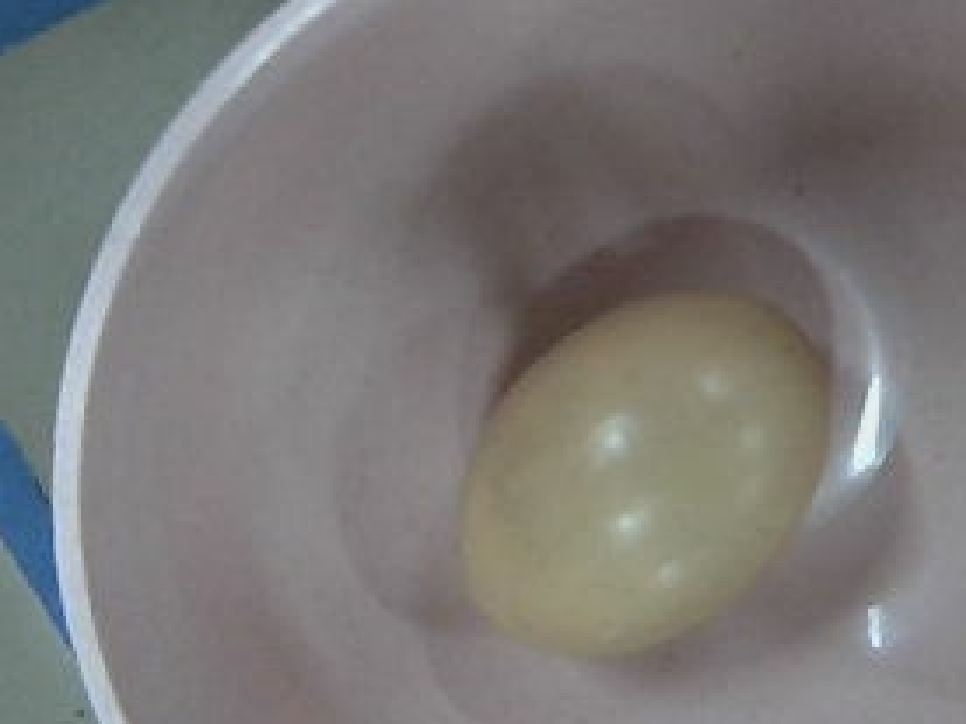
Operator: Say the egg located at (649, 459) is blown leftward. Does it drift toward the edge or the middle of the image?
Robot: the middle
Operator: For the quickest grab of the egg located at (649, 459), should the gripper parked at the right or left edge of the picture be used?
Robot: right
